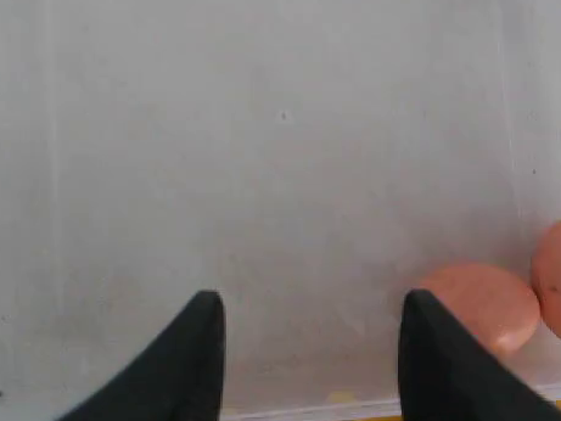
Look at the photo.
Is it the point at 425,340 or the point at 17,29 that's closer to the camera?
the point at 425,340
What's the distance to the point at 480,349 from the camera position?
3.7 inches
What is the distance between the camera and the point at 105,156?
11.9 inches
